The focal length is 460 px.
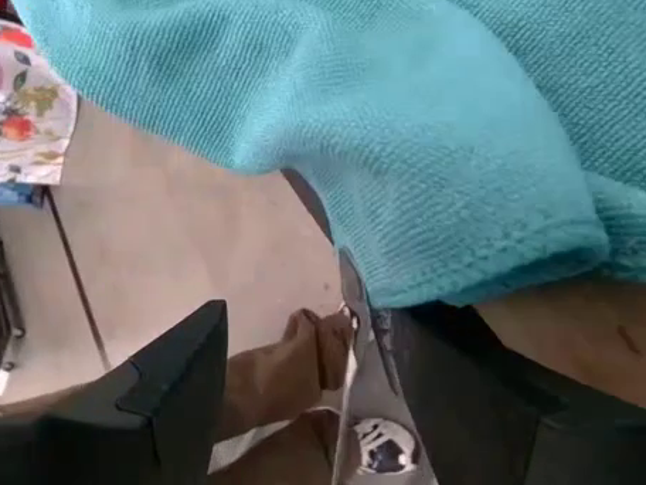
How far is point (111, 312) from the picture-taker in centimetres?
201.6

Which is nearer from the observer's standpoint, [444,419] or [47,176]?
[444,419]

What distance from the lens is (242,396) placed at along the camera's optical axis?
0.838 meters

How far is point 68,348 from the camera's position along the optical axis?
2.343 meters

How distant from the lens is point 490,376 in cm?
7.2

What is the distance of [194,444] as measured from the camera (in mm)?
75

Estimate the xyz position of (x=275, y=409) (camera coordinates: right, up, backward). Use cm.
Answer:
(-9.4, -32.2, -88.7)

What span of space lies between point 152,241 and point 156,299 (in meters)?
0.230

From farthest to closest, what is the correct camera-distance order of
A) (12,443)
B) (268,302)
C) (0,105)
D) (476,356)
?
(0,105)
(268,302)
(476,356)
(12,443)

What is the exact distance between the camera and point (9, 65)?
199.8 cm

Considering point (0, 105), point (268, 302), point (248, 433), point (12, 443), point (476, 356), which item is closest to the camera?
point (12, 443)

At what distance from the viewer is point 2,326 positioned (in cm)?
290.4

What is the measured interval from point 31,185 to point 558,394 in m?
3.272

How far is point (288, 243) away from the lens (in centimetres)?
128.4

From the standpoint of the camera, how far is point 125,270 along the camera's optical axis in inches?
75.63

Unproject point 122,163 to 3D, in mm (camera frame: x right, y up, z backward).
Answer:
(-886, 348, -1955)

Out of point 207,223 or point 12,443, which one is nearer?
point 12,443

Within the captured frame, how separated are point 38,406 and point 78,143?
6.580ft

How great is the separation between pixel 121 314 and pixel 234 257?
0.847 meters

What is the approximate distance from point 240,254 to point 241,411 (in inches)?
25.72

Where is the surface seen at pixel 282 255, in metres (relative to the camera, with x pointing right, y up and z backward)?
(-0.117, -0.038, -1.293)

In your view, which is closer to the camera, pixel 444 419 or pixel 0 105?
pixel 444 419

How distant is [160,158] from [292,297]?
870mm
